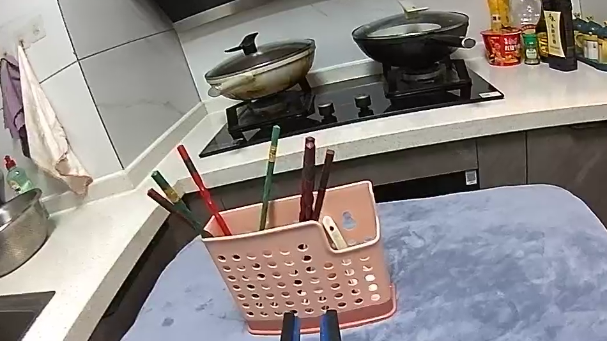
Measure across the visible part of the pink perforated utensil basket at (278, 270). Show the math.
Actual span ≈ 18.2 cm
Edge pixels: (224, 281), (383, 248)
Span in the image = √((383 − 224)² + (281 − 248)²) = 162 px
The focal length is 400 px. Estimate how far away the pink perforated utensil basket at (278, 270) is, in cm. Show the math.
Depth = focal length × actual span / span in the image = 400 × 18.2 / 162 = 44.9 cm
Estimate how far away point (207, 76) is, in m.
1.025
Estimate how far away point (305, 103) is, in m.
1.059
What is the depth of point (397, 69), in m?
0.997
